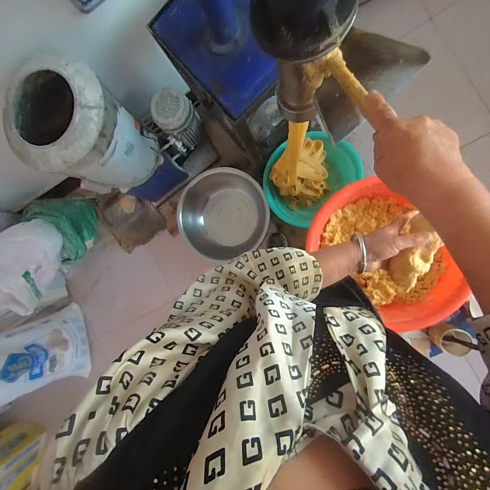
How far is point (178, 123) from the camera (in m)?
1.108
